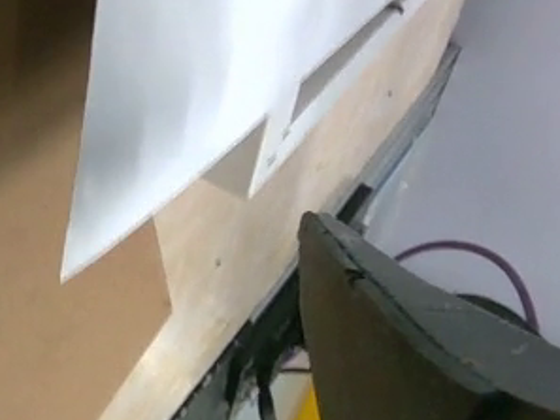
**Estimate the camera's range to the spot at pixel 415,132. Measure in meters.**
About 0.734m.

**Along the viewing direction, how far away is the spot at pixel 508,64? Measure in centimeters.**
75.4cm from the camera.

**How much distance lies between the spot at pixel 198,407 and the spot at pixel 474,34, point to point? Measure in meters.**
They're about 0.451m apart.

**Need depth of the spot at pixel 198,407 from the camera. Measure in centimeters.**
Estimated at 45.1cm.

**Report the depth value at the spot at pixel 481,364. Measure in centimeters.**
Maybe 8.7cm.

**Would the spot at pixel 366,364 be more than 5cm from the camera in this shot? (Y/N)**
Y.

